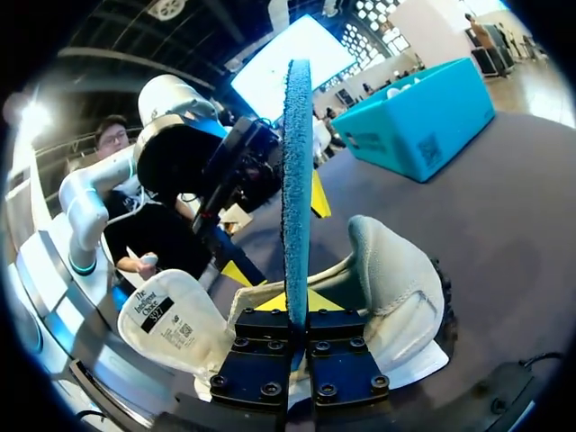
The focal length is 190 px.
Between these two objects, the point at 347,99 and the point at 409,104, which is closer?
the point at 409,104

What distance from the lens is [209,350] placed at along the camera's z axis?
115mm

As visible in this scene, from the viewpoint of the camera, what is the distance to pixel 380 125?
0.842 ft

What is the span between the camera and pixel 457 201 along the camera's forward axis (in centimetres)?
17.9

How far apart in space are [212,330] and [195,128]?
16.4 centimetres

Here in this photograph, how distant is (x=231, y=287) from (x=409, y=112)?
52.8 centimetres

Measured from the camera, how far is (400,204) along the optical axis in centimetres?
26.1

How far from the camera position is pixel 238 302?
12.4cm

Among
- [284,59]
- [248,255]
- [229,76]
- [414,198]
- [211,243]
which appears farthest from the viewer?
[229,76]

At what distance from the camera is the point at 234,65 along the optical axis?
417.6 cm

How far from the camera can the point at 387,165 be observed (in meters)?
0.351

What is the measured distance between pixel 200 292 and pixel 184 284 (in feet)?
0.044

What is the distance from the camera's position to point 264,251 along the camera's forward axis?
0.491 metres

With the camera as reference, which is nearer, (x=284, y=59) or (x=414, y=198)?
(x=414, y=198)

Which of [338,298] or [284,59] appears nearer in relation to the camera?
[338,298]

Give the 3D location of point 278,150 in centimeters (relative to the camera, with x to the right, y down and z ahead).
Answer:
(-1.8, -5.8, 14.7)

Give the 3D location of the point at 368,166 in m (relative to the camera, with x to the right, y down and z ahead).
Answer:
(0.174, -0.142, 0.451)

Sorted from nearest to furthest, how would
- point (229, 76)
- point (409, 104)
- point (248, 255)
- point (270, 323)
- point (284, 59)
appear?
point (270, 323)
point (409, 104)
point (248, 255)
point (284, 59)
point (229, 76)

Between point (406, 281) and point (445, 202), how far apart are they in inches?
7.53

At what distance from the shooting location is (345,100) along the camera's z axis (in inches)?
200.09

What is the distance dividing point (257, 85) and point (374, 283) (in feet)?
6.165

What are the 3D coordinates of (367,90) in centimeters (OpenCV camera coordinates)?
(228.9, -447.9, 506.4)

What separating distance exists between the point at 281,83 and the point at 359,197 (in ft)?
5.074
